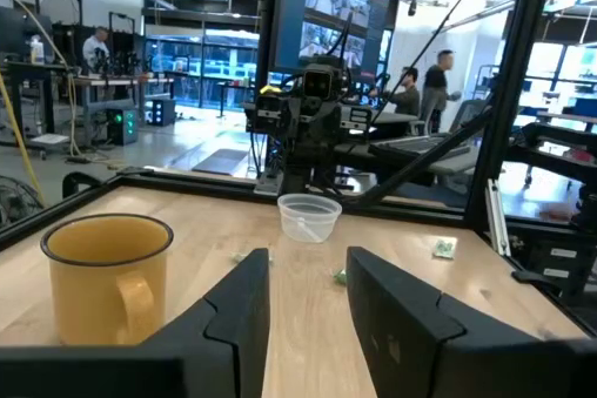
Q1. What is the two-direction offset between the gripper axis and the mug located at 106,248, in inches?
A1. You'd move 7 inches to the left and 5 inches down.

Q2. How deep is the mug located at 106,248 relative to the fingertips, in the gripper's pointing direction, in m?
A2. About 0.26 metres, forward only.

